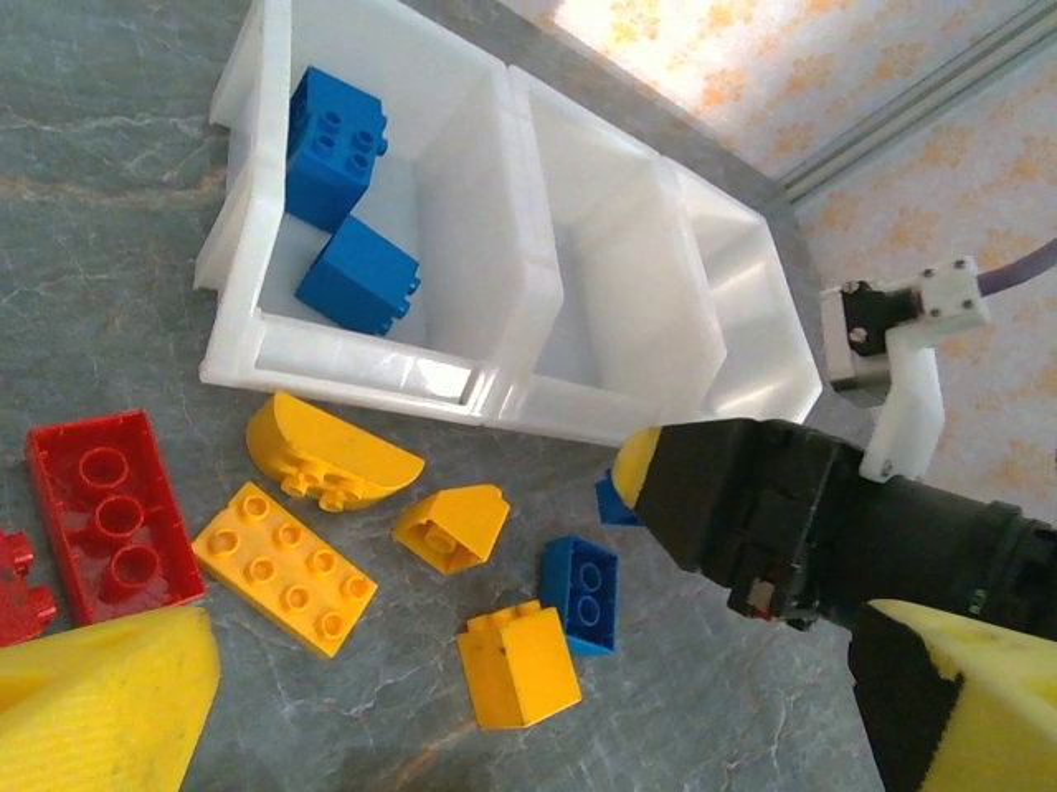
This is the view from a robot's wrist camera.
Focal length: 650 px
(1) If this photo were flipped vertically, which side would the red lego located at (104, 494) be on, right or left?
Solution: left
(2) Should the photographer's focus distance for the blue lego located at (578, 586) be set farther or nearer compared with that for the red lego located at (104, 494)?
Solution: farther
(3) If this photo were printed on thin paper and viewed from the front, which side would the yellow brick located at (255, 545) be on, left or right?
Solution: left
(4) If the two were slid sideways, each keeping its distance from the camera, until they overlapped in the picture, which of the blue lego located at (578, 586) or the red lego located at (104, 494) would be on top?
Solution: the red lego
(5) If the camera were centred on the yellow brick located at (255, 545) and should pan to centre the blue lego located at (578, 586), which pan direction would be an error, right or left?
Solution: left
